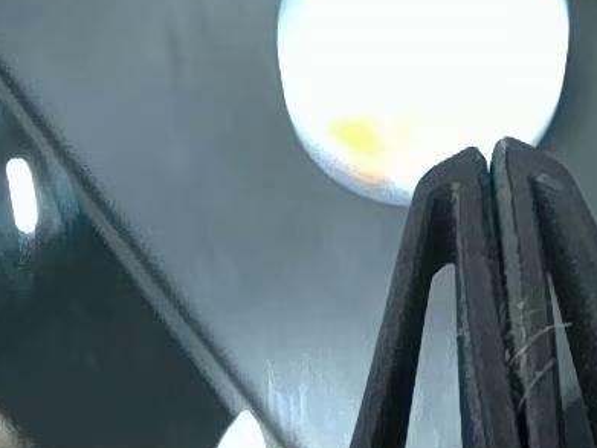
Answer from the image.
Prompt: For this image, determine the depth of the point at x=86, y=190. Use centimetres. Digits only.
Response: 48.4

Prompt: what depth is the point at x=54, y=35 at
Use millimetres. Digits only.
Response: 508

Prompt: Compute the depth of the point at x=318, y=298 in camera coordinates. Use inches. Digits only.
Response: 17.6

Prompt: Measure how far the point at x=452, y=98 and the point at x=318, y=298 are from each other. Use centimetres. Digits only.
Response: 10.8

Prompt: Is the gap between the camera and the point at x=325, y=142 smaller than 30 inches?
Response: yes

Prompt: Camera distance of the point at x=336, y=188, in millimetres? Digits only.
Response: 457

